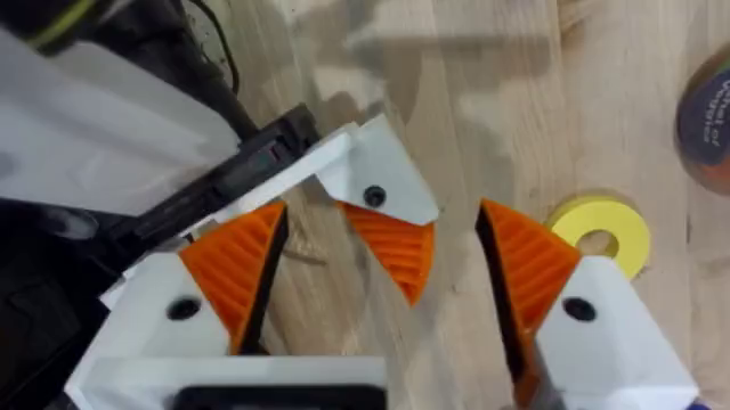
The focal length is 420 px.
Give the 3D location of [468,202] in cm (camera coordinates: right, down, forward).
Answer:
(8.8, 0.3, 37.5)

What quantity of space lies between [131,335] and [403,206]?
12.1 cm

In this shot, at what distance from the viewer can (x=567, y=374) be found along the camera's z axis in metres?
0.098

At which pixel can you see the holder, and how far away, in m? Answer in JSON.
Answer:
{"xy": [382, 183], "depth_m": 0.191}

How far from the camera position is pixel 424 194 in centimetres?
19.3

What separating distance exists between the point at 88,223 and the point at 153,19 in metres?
1.404

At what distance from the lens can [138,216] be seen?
0.184 m

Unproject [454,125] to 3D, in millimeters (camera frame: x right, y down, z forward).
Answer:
(72, -62, 355)

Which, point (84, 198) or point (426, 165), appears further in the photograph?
point (426, 165)

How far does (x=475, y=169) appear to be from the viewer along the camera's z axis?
36.5 centimetres

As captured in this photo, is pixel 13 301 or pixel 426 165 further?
pixel 13 301

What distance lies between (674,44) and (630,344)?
31.7 cm

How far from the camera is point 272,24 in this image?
341mm

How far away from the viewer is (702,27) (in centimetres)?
31.7

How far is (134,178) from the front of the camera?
0.154m

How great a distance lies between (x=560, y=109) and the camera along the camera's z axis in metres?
0.344

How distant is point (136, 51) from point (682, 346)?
1.657 feet

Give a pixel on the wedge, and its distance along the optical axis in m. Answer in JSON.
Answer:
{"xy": [394, 249], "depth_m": 0.213}

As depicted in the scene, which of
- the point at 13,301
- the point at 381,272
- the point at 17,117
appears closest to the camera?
the point at 17,117
